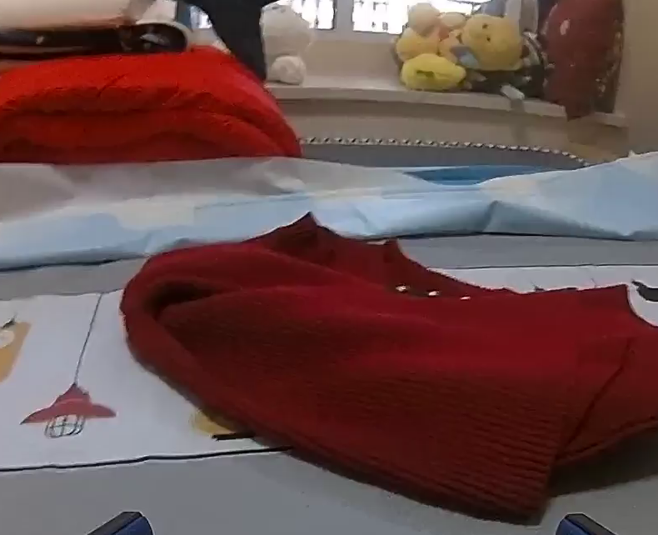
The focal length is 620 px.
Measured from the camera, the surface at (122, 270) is 0.748 m away.
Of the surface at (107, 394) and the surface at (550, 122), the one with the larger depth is the surface at (550, 122).
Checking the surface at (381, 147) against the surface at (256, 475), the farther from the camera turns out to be the surface at (381, 147).
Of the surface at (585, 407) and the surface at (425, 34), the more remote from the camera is the surface at (425, 34).
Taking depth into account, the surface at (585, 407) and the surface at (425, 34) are 1.461 m apart.
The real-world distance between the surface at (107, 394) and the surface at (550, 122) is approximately 1.432 m.
